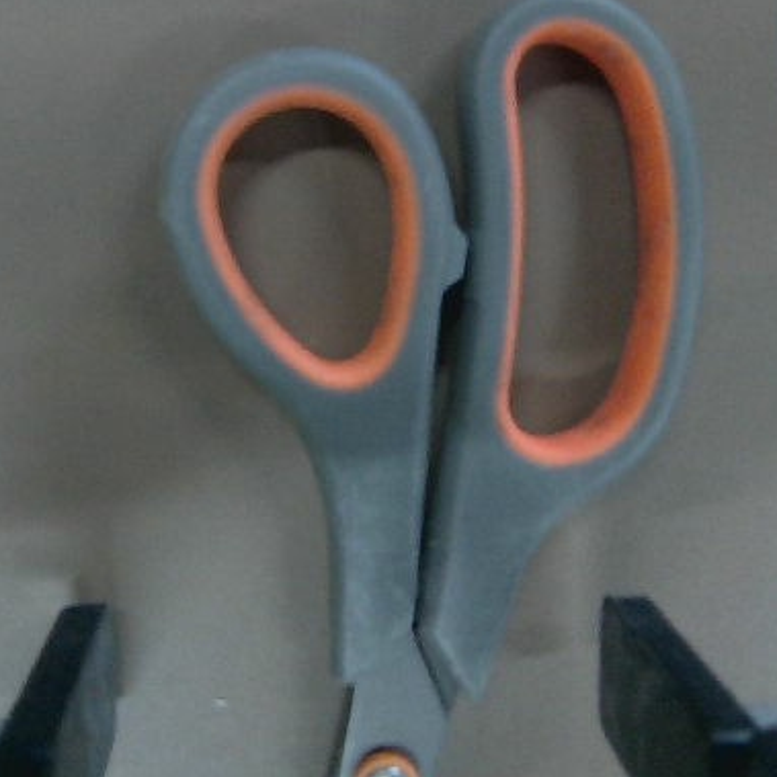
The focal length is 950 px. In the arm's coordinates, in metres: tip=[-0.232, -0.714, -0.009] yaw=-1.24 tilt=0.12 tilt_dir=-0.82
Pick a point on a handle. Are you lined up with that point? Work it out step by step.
Handle: pixel (507, 482)
Going straight down, the gripper lands at: (351, 633)
Offset right in the picture: about 0.019 m
Offset up in the picture: about 0.031 m
Picture right, in the arm's axes = (cos(yaw), sin(yaw)) = (cos(-1.24), sin(-1.24)) = (0.325, -0.946)
Picture up, in the arm's axes = (-sin(yaw), cos(yaw)) = (0.946, 0.325)
Move = offset right * picture right + offset up * picture up = 0.019 * (0.325, -0.946) + 0.031 * (0.946, 0.325) = (0.036, -0.008) m
Target = tip + move = (-0.232, -0.714) + (0.036, -0.008) = (-0.196, -0.722) m
Distance to move = sqrt(0.036^2 + (-0.008)^2) = 0.037 m
Lined up (within 0.02 m)? 0.037 >= 0.02, so no
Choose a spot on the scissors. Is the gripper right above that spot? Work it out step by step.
Scissors: pixel (437, 532)
Going straight down, the gripper lands at: (351, 633)
Offset right in the picture: about 0.009 m
Offset up in the picture: about 0.023 m
Picture right, in the arm's axes = (cos(yaw), sin(yaw)) = (cos(-1.24), sin(-1.24)) = (0.325, -0.946)
Picture up, in the arm's axes = (-sin(yaw), cos(yaw)) = (0.946, 0.325)
Move = offset right * picture right + offset up * picture up = 0.009 * (0.325, -0.946) + 0.023 * (0.946, 0.325) = (0.025, -0.001) m
Target = tip + move = (-0.232, -0.714) + (0.025, -0.001) = (-0.207, -0.715) m
Distance to move = sqrt(0.025^2 + (-0.001)^2) = 0.025 m
Lined up (within 0.02 m)? 0.025 >= 0.02, so no
